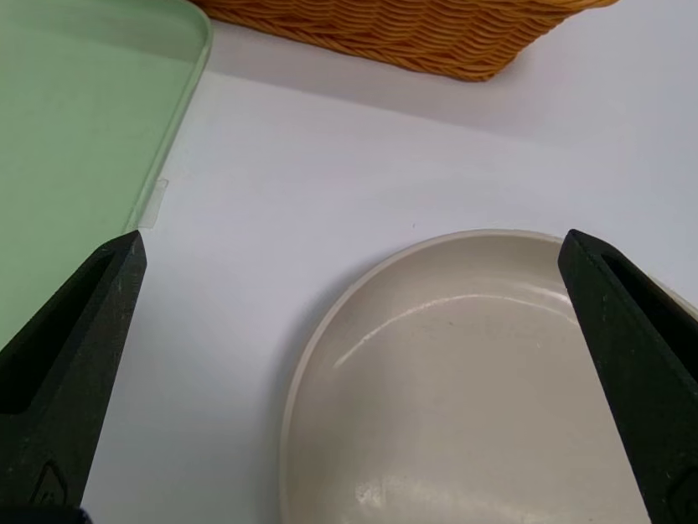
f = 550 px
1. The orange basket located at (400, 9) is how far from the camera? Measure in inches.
12.2 inches.
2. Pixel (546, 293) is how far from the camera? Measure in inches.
10.6 inches.
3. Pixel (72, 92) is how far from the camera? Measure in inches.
11.5 inches.
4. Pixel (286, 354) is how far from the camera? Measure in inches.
9.4 inches.
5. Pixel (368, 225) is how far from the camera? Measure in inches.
11.3 inches.
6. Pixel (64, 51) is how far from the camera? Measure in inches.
12.2 inches.
